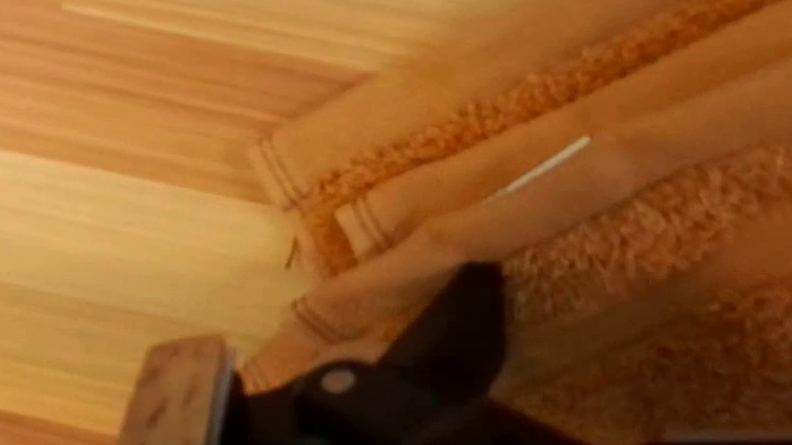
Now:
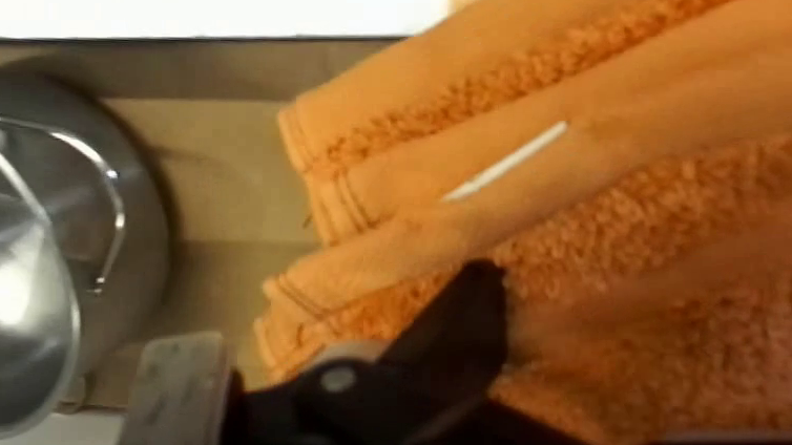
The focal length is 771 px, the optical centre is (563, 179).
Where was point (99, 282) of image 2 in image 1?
out of view
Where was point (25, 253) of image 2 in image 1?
out of view
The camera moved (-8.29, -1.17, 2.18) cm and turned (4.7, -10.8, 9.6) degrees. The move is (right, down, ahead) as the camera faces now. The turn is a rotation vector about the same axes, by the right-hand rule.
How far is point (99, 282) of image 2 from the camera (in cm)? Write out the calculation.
Same point in image 1: out of view, so can't triangulate
Estimated depth: about 24.7 cm
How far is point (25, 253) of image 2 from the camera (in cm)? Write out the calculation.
Same point in image 1: out of view, so can't triangulate
Estimated depth: about 27.6 cm
